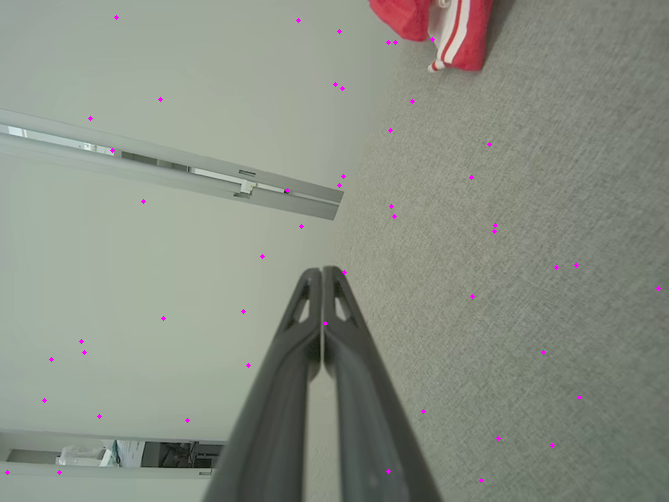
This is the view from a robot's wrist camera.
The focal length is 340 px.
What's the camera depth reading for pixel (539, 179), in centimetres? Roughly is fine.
17
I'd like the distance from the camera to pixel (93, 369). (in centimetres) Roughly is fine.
97
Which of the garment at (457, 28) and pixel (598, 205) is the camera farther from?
garment at (457, 28)
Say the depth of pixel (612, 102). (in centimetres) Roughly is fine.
15
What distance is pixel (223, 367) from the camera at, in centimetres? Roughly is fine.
105
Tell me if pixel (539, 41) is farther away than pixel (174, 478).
no
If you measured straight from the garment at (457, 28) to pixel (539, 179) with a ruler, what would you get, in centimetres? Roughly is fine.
12
